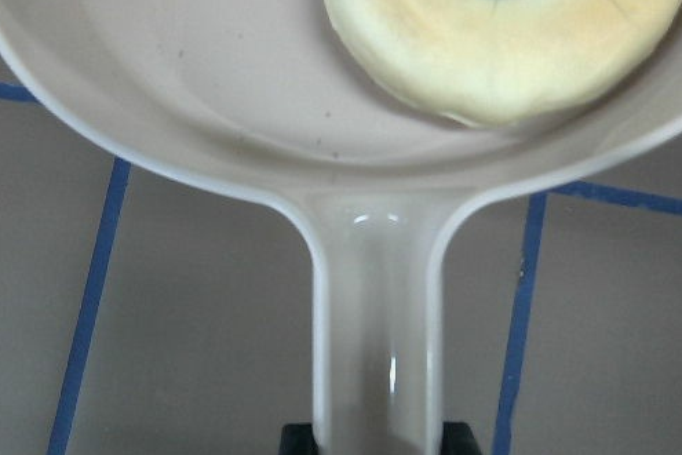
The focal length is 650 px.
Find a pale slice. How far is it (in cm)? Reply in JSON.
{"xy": [478, 58], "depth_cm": 20.2}
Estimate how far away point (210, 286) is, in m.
0.349
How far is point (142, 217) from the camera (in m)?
0.354
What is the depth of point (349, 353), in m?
0.162
